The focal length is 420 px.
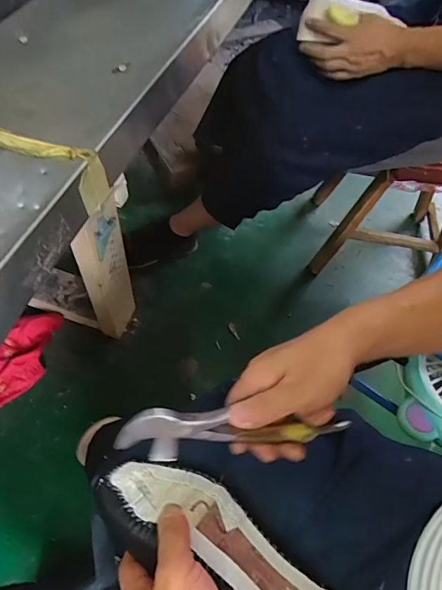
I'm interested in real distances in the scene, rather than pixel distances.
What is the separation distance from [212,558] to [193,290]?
2.744ft

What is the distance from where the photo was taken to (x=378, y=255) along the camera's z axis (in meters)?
1.263

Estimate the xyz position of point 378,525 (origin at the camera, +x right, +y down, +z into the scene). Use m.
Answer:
(0.136, 0.199, 0.361)

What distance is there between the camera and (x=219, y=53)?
160.8 cm

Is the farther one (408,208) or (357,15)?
(408,208)

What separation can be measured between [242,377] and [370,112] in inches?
25.30

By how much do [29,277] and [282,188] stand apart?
63.5 centimetres

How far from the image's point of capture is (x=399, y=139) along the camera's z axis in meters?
0.774

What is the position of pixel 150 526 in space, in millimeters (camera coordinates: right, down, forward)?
(-58, 190, 343)

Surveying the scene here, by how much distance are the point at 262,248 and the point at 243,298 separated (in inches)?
7.54

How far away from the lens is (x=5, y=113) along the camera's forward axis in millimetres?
436

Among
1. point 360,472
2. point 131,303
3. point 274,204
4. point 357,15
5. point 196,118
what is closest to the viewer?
point 360,472

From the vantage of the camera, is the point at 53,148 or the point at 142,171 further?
the point at 142,171

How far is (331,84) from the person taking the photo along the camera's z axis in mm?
795

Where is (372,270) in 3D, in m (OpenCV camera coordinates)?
(0.457, -0.075, 1.259)

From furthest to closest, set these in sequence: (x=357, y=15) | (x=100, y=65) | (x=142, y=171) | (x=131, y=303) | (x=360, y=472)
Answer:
(x=142, y=171)
(x=131, y=303)
(x=357, y=15)
(x=100, y=65)
(x=360, y=472)

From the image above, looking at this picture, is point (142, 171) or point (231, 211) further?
point (142, 171)

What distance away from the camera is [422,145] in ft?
2.593

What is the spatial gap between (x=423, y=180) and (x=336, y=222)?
0.450 meters

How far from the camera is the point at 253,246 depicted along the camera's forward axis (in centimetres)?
125.2

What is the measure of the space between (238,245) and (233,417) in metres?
0.955

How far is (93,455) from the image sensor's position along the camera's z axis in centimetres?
56.8

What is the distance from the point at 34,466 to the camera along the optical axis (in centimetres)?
88.7
